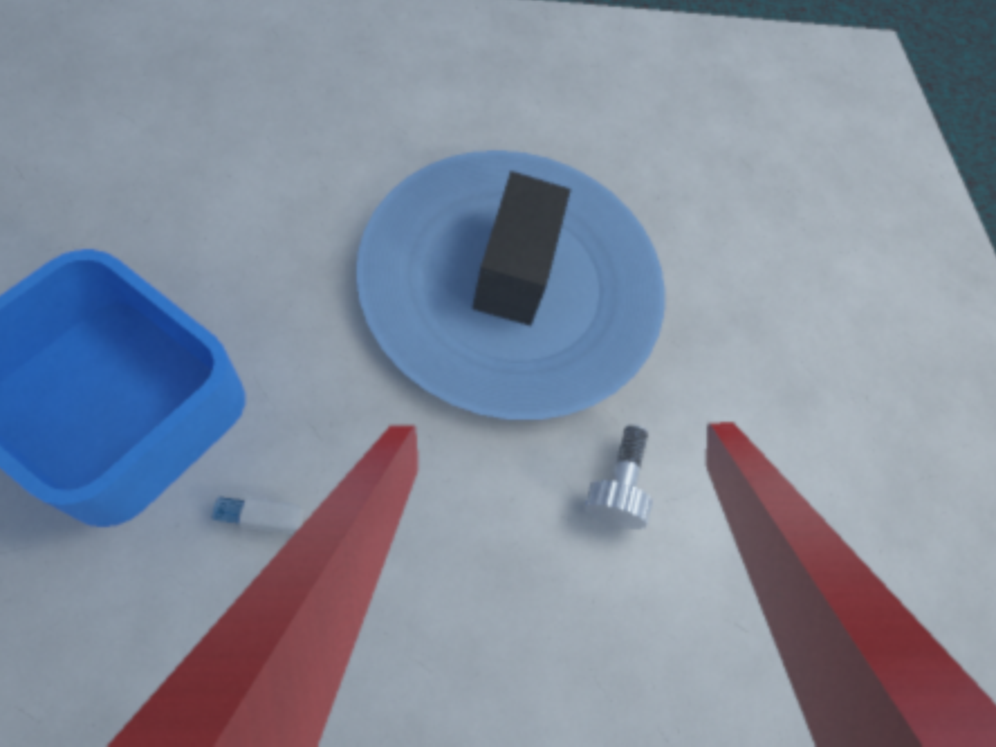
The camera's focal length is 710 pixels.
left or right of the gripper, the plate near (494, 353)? left
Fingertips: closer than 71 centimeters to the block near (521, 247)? yes
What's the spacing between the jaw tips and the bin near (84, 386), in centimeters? 36.5 centimeters
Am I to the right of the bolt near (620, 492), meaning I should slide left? no
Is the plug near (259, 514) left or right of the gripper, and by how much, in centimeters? left by 16.1 centimeters
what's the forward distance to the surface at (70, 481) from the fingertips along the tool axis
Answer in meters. 0.200 meters
